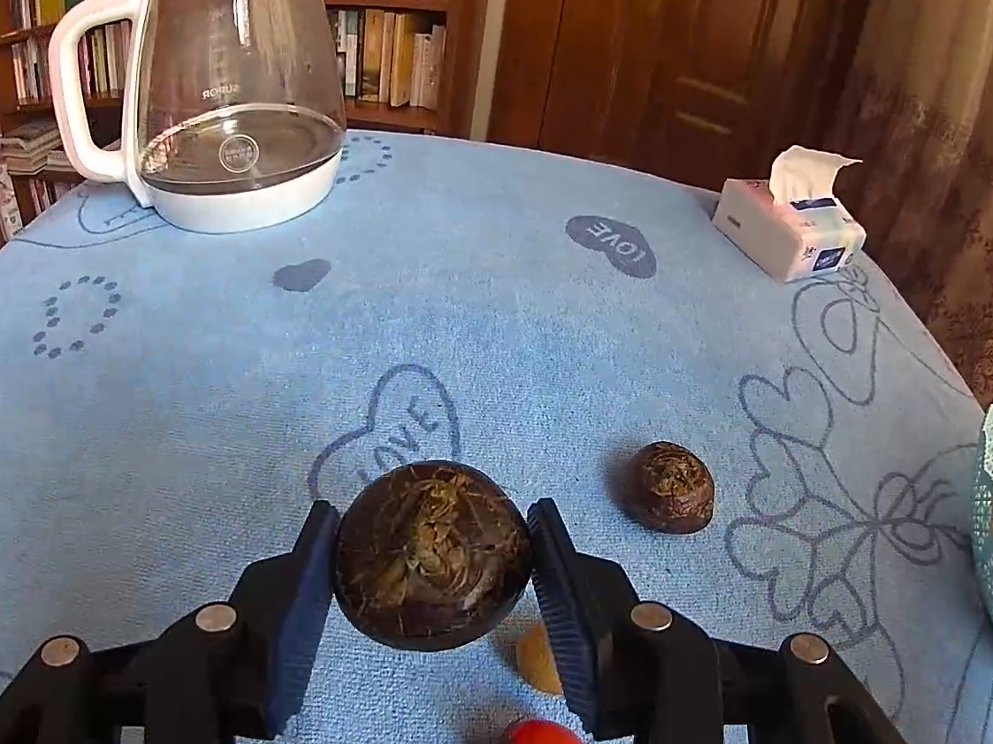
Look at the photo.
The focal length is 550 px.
Which way does the dark round fruit @ (432,554) have to go in the picture to reach the blue cloth @ (263,411)? Up or down?
up
Would the dark round fruit @ (432,554) be too wide for fingers opened to 2 centimetres?
Yes.
Horizontal direction for moving the dark round fruit @ (432,554) to the blue cloth @ (263,411)? (left/right)
left
Suppose the blue cloth @ (263,411) doesn't move. Would the dark round fruit @ (432,554) have to travel farther from the camera or closer to the camera to reach it?
farther
